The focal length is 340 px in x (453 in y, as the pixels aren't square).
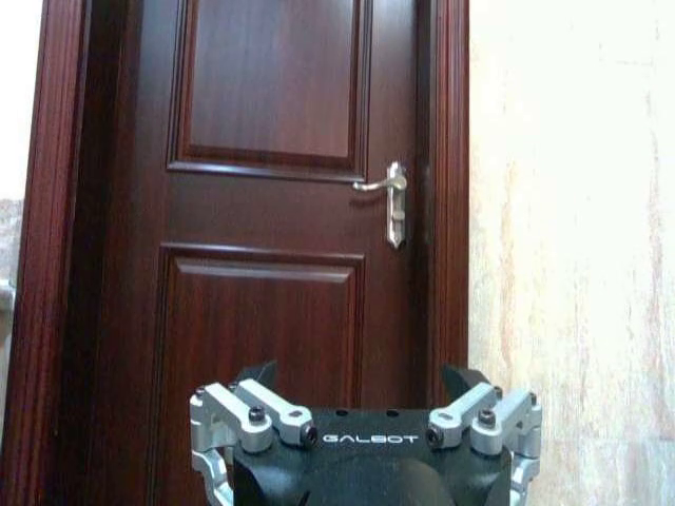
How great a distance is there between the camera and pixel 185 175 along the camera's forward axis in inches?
29.57

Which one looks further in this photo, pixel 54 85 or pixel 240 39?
pixel 240 39

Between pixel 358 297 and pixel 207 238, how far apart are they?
1.119ft

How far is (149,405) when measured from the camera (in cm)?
70.9

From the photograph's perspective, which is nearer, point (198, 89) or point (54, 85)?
point (54, 85)

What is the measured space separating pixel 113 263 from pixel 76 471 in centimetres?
30.9

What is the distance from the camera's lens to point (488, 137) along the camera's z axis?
692mm

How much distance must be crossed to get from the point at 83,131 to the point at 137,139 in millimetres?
104

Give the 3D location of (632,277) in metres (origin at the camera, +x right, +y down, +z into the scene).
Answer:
(0.592, 0.031, 0.687)

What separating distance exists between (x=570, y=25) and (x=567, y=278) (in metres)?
0.406

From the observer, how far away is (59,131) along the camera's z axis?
63.9 cm

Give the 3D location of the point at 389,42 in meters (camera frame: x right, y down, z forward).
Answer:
(0.116, -0.378, 0.801)

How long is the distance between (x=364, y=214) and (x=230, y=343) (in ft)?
1.173

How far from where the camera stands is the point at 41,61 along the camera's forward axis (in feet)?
2.124

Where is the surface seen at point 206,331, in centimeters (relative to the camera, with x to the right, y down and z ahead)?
(-28.5, 11.8, 72.8)

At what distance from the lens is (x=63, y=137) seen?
25.16 inches

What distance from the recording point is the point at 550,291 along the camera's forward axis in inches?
26.62

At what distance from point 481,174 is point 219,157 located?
55.7 cm

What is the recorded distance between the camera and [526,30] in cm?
71.5

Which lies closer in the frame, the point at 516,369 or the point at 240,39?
the point at 516,369

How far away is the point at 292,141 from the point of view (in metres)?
0.774
